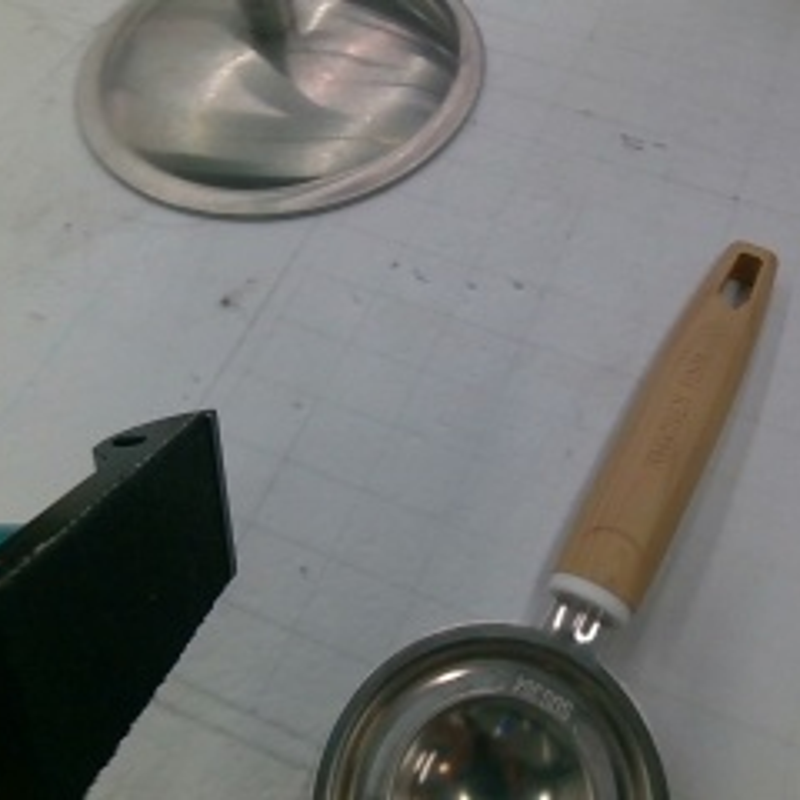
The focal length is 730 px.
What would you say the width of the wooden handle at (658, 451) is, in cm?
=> 2.2 centimeters.
